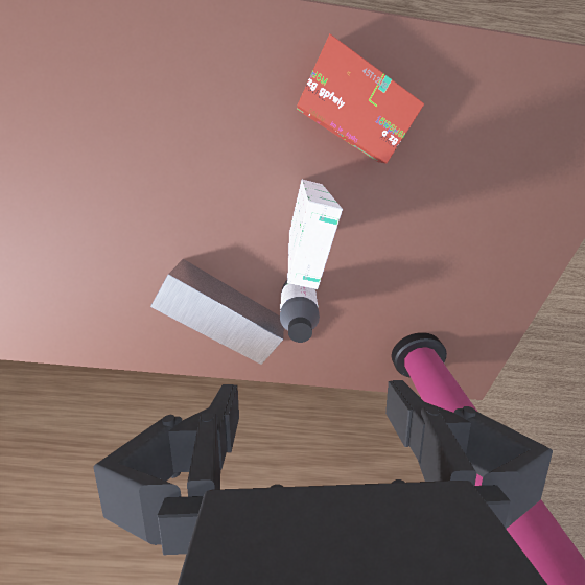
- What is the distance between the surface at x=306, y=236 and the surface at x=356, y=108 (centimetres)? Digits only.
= 17.3
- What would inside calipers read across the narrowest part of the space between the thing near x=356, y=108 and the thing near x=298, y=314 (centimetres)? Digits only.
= 18.4
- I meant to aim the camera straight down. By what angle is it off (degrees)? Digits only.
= 28
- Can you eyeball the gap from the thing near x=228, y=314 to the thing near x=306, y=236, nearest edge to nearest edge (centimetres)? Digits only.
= 12.5
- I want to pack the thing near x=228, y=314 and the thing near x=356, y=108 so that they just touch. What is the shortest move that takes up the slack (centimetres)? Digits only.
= 25.0
